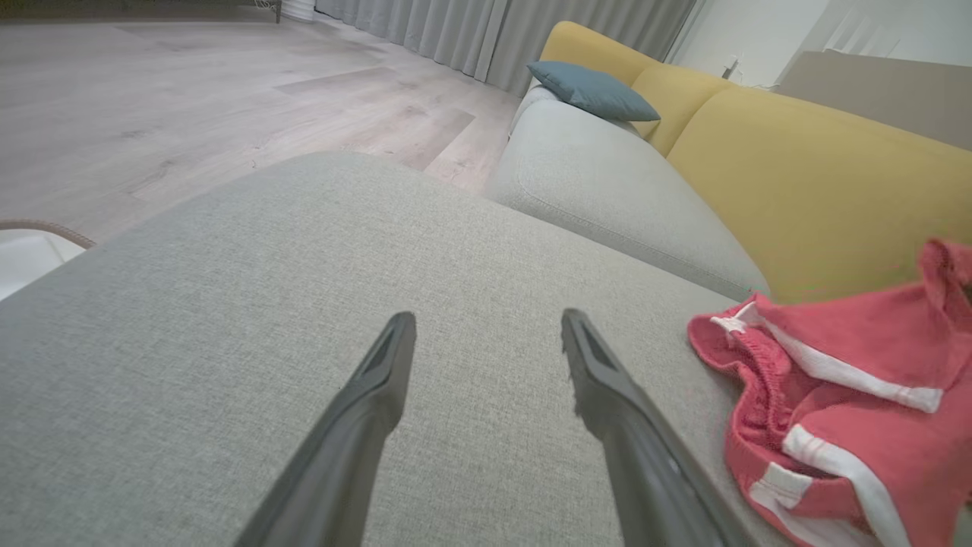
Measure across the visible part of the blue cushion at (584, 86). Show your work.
Real size ≈ 64.1 cm
Edges: (531, 63), (659, 119)
Apparent size = √((659 − 531)² + (119 − 63)²) = 140 px
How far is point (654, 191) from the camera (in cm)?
78.3
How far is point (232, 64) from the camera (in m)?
1.51
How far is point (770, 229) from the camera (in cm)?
80.6
